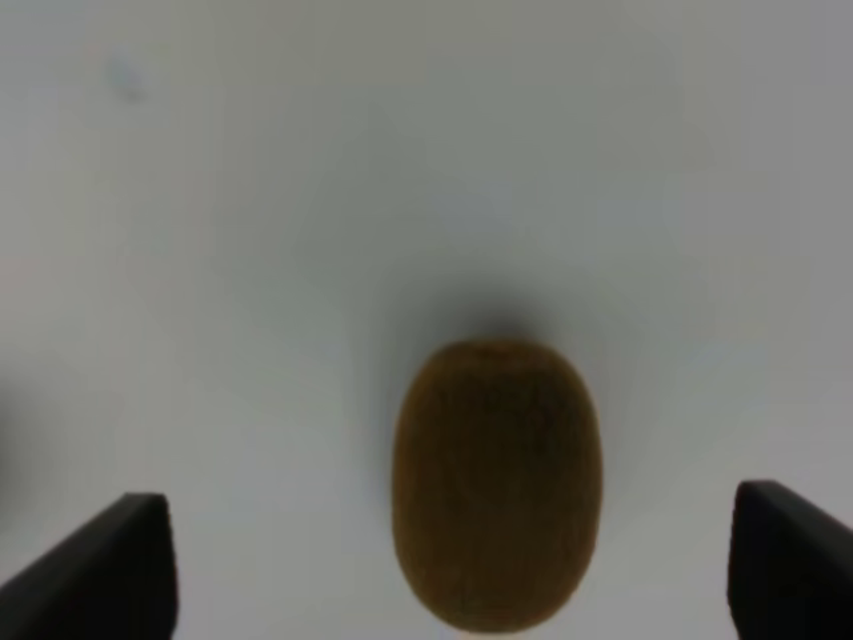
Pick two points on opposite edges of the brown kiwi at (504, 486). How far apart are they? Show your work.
Actual size ≈ 5.6 cm
Endpoints: (392, 486), (601, 486)
Size in pixels = 601 − 392 = 209 px
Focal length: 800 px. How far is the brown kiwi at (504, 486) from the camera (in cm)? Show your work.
Distance = focal length × actual size ÷ size in pixels = 800 × 5.6 ÷ 209 = 21.4 cm
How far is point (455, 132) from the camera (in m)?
0.22
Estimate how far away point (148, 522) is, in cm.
11.1
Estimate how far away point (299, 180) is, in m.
0.22
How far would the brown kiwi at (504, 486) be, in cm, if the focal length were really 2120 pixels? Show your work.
Distance = focal length × actual size ÷ size in pixels = 2120 × 5.6 ÷ 209 = 56.8 cm
